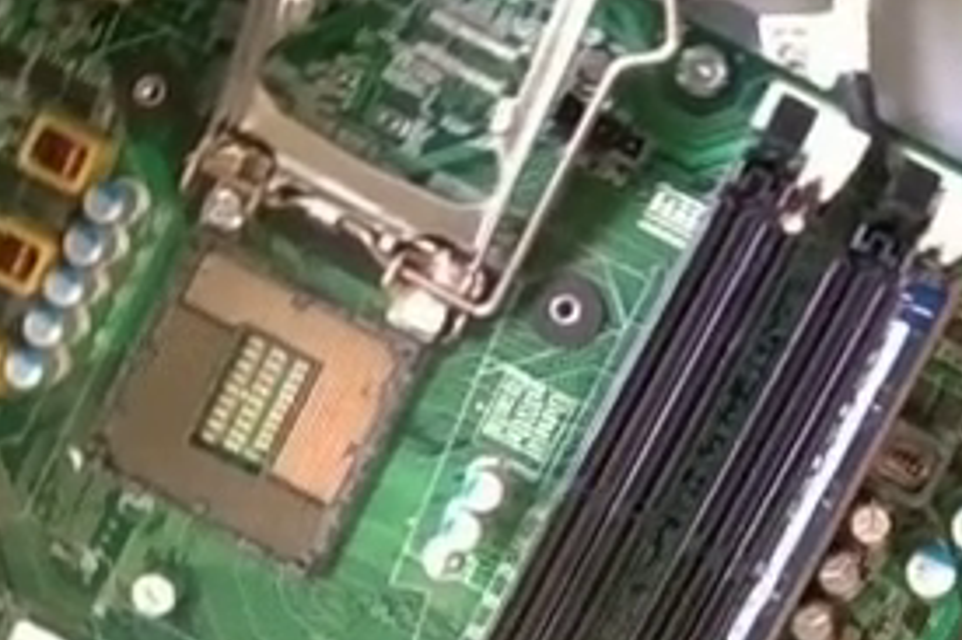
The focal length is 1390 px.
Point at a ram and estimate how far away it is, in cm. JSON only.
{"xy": [858, 428], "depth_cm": 20.1}
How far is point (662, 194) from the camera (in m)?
0.219
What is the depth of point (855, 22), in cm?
21.4
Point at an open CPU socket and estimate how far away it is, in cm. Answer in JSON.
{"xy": [257, 407], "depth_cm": 22.4}
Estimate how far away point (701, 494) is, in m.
0.218
